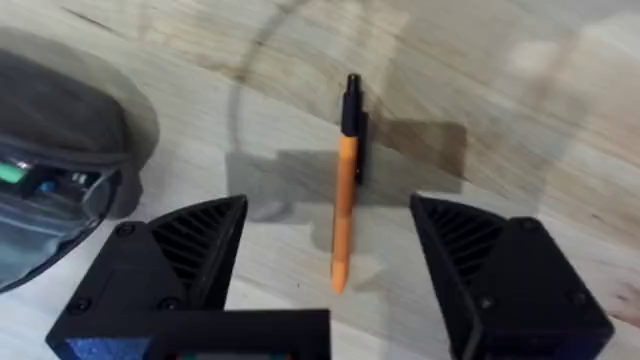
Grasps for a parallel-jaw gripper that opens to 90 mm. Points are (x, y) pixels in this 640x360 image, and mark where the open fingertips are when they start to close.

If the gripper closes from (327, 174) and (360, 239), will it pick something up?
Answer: No

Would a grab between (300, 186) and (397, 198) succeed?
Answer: Yes

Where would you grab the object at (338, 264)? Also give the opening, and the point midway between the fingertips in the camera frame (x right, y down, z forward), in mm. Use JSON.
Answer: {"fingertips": [[318, 191], [378, 198]], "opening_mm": 37, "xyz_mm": [15, 12, 225]}

